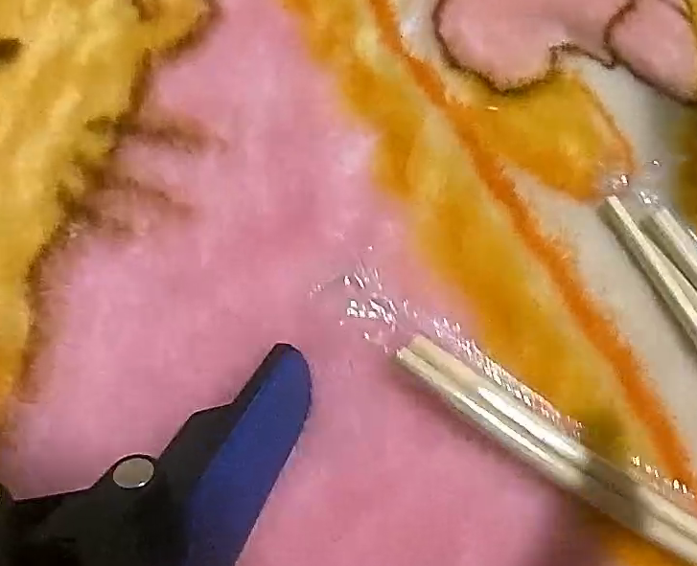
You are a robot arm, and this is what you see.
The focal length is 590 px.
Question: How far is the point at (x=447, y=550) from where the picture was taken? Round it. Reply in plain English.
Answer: Measured from the camera, the point at (x=447, y=550) is 11 cm away.

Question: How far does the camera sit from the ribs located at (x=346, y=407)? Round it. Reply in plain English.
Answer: This photo doesn't show any ribs.

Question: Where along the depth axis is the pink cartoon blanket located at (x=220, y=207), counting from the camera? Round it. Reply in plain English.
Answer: In this image, the depth of the pink cartoon blanket located at (x=220, y=207) is roughly 14 cm.

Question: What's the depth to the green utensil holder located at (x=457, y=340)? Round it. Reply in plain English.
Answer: I can't tell, because I don't see any green utensil holder.

